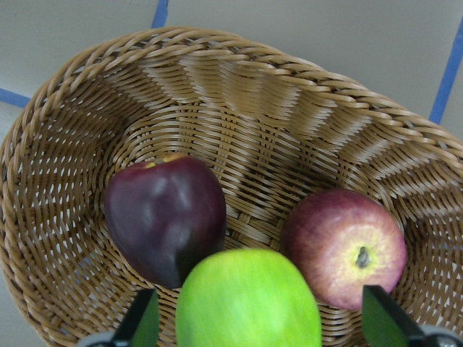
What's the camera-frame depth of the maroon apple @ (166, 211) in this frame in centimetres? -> 18.9 cm
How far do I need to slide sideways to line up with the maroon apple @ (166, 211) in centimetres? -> 5.0 cm to the left
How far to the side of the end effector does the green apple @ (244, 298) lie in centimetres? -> 0.7 cm to the left
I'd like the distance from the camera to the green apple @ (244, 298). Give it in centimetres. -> 15.1 cm
